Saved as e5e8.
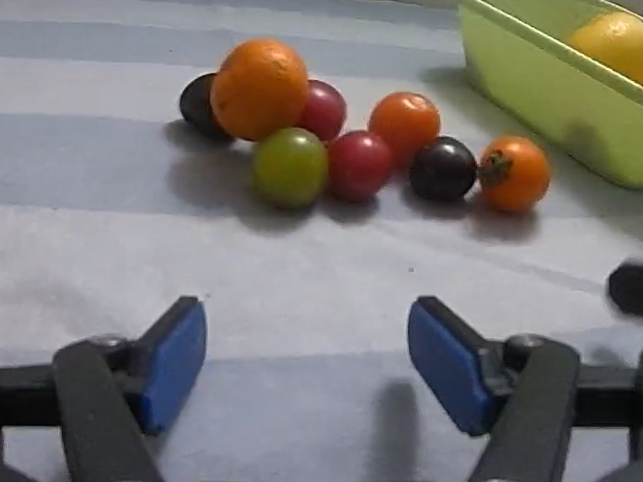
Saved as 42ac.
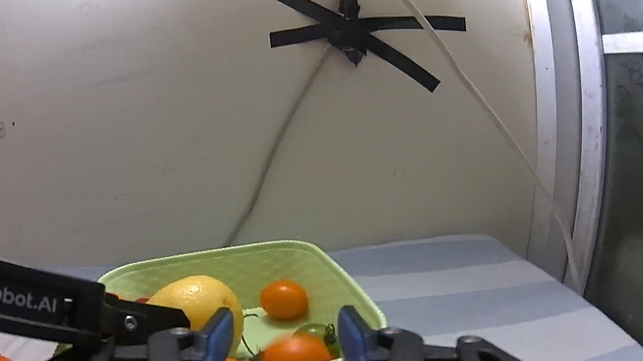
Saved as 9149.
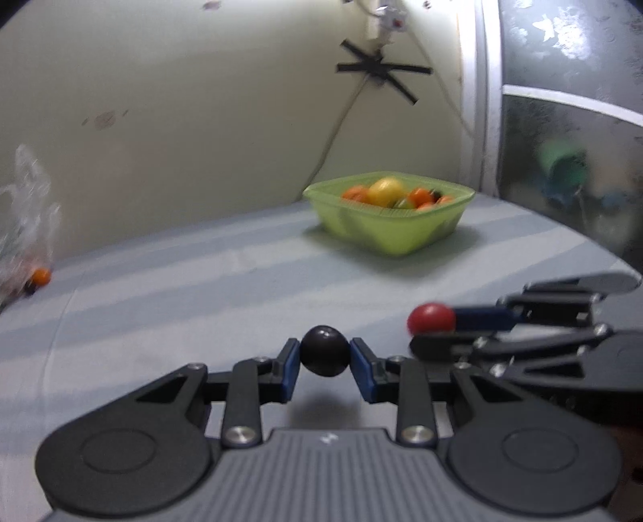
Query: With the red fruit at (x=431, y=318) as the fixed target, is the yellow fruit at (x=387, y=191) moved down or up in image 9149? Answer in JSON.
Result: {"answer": "down"}
